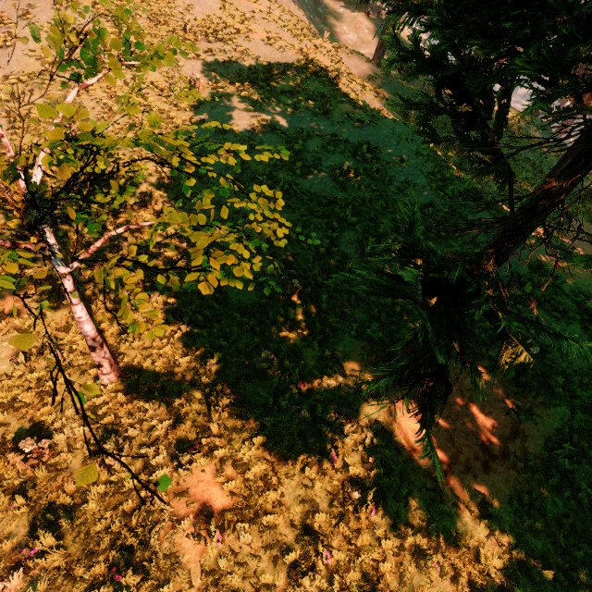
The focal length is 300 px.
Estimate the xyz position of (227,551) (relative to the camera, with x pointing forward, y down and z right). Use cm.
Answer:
(504, 436, -117)

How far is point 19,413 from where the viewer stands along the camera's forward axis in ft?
21.0

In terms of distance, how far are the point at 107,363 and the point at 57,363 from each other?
4.51m

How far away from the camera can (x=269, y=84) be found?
14.3m

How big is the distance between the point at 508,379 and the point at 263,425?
6.80 m

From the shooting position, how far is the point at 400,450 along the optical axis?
6.44m

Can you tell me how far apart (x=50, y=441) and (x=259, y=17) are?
26214mm

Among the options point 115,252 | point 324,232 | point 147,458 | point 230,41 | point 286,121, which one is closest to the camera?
point 147,458

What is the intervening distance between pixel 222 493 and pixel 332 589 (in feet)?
7.92

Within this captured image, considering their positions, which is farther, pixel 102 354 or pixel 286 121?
pixel 286 121

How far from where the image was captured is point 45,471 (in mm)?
5660

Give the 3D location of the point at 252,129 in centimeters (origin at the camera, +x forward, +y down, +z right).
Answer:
(1270, -712, -188)

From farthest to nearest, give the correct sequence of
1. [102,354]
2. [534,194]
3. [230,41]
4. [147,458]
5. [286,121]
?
[230,41]
[286,121]
[102,354]
[147,458]
[534,194]

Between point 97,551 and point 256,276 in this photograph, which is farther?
point 256,276

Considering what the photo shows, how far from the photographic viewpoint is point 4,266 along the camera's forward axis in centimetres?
353

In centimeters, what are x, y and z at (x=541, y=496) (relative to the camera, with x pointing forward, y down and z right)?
(628, 425, 521)

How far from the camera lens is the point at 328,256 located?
10148mm

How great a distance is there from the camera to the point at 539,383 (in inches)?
320

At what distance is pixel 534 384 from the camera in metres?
8.12

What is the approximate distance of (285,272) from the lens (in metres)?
9.52

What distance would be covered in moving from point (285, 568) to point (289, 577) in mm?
179

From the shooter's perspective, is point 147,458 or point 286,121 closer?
point 147,458

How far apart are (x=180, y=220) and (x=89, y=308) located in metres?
5.38
